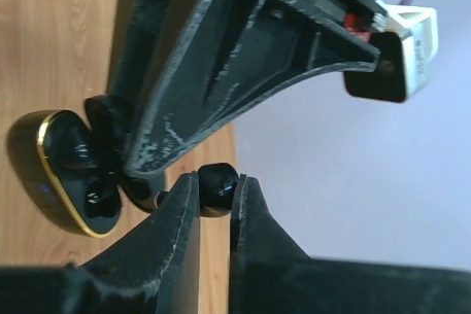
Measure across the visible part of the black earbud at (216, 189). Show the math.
Physical span ≈ 1.1 cm
Edge pixels: (199, 191), (235, 188)
Apparent span = √((235 − 199)² + (191 − 188)²) = 36 px
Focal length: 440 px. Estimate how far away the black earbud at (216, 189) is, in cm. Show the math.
Depth = focal length × physical span / apparent span = 440 × 1.1 / 36 = 13.4 cm
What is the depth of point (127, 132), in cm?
16.1
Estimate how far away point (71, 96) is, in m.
0.40
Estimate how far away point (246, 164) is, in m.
0.68
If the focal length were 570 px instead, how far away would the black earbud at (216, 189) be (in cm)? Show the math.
Depth = focal length × physical span / apparent span = 570 × 1.1 / 36 = 17.4 cm
